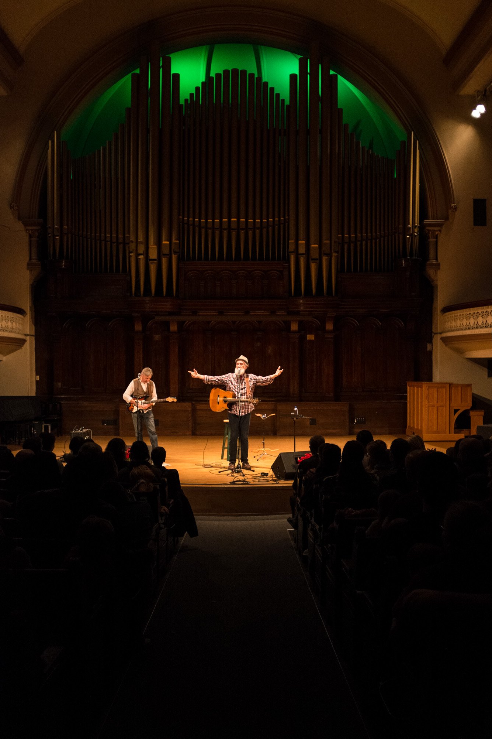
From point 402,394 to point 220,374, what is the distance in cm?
389

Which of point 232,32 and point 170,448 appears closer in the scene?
point 170,448

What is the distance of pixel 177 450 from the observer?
9712 mm

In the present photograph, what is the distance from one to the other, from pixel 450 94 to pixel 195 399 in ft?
26.5

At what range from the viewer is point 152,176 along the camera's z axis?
11.5 m

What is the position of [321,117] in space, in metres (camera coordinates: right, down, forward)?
(1.53, -5.12, 11.73)

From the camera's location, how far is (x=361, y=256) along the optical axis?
1198cm

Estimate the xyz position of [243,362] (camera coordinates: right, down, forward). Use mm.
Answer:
(-33, -96, 7954)

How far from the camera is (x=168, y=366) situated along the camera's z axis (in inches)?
482

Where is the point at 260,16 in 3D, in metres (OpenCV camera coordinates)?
(0.30, -7.32, 11.98)

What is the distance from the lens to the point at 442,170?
11693mm

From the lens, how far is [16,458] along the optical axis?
4.43m

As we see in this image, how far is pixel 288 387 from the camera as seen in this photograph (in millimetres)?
12202

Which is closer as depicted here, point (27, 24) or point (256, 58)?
point (27, 24)

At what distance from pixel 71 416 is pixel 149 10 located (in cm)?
838

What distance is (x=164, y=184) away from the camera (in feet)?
37.8

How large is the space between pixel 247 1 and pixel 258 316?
6.50 m

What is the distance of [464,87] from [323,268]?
176 inches

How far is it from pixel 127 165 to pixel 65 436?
5.63 m

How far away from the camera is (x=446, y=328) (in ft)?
37.9
